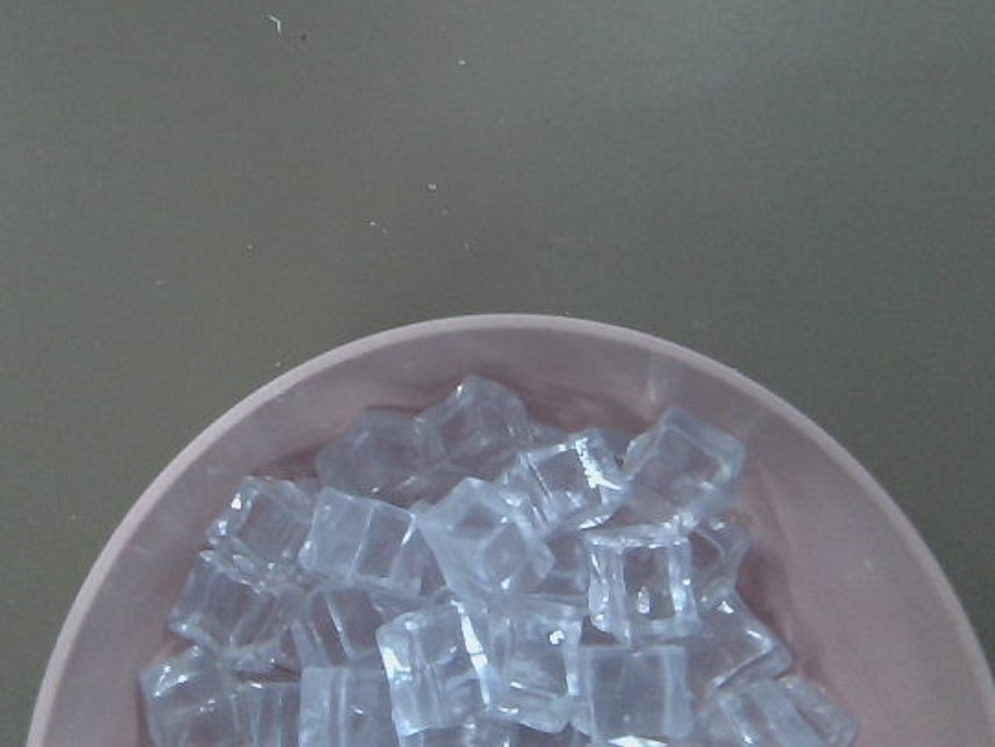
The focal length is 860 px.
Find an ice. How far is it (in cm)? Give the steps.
Pixel: (490, 552)
Opposite edges: (449, 494), (516, 593)
Span in the image = sqrt((516 - 449)^2 + (593 - 494)^2) = 120 px
True span ≈ 2.9 cm
Depth = focal length * true span / span in the image = 860 * 2.9 / 120 = 20.8 cm
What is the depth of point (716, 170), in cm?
30.7
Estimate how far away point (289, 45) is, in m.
0.314
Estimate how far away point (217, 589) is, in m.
0.208
